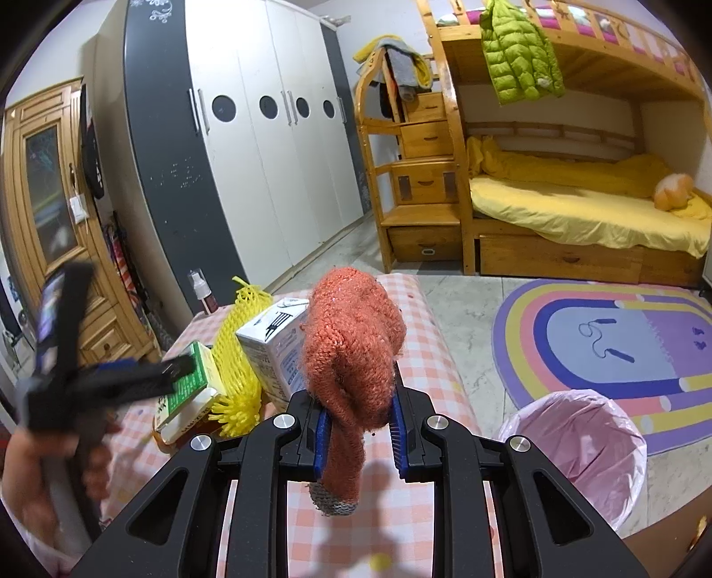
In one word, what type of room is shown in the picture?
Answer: Bedroom.
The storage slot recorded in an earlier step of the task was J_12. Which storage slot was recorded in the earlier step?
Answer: The recorded storage slot was J_12.
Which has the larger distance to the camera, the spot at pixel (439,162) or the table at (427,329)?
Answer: the spot at pixel (439,162)
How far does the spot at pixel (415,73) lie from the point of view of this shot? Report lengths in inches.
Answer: 60.7 inches
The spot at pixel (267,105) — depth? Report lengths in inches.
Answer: 51.6 inches
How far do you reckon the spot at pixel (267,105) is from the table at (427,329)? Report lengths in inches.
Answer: 67.6 inches
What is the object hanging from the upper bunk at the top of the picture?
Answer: It is a bright green quilted jacket.
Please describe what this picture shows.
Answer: A gripper holds a reddish-orange knitted or fuzzy item above a checkered surface in a bedroom, with a second hand-held device visible at the left.
